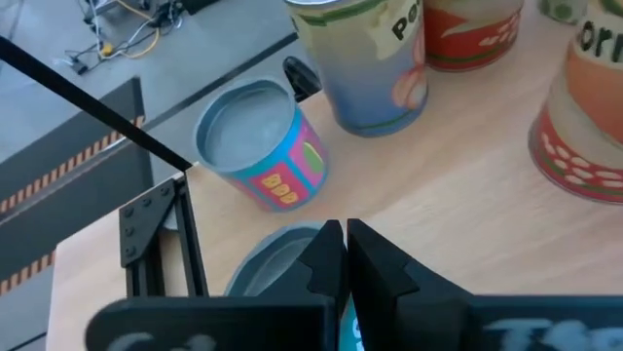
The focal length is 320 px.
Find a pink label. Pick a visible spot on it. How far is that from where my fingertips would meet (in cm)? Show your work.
Where the fingertips would meet: at (343, 233), depth ≈ 11.0 cm
Pink label: at (278, 185), depth ≈ 18.1 cm
Forward = object depth − fingertip depth = 18.1 − 11.0 = 7.1 cm
Right of the fingertips ≈ -3.1 cm
Down from the fingertips ≈ -1.5 cm
Total distance = √(forward² + right² + down²) = √(7.1² + (-3.1)² + (-1.5)²) = 7.9 cm
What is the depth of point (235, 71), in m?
1.75
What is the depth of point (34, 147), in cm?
218.8
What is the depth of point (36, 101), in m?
2.51
